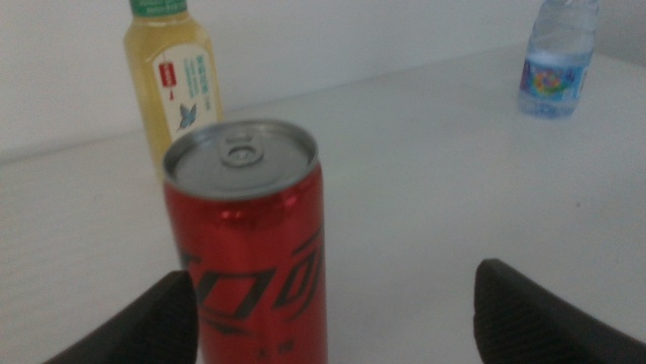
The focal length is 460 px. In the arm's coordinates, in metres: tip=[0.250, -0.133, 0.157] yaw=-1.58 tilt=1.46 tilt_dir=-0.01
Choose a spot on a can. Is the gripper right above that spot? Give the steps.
Can: pixel (252, 252)
Spot straight below the gripper: below the picture
Offset right in the picture: about -0.028 m
Offset up in the picture: about 0.033 m
Picture right, in the arm's axes = (cos(yaw), sin(yaw)) = (cos(-1.58), sin(-1.58)) = (-0.009, -1.000)
Picture up, in the arm's axes = (-sin(yaw), cos(yaw)) = (1.000, -0.009)
Move = offset right * picture right + offset up * picture up = -0.028 * (-0.009, -1.000) + 0.033 * (1.000, -0.009) = (0.033, 0.028) m
Target = tip + move = (0.250, -0.133) + (0.033, 0.028) = (0.283, -0.105) m
Length of the move = sqrt(0.033^2 + 0.028^2) = 0.043 m
Lined up (within 0.02 m)? 0.043 >= 0.02, so no
